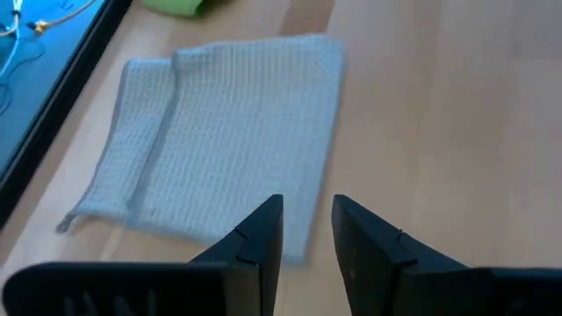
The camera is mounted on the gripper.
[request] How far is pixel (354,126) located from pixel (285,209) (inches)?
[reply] 3.1 in
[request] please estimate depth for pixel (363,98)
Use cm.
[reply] 22.0 cm
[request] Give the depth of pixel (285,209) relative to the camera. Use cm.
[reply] 20.4 cm
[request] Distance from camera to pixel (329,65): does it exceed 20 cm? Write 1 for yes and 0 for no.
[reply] 1
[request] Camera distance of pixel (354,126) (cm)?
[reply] 21.3 cm
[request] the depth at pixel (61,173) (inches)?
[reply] 11.7 in
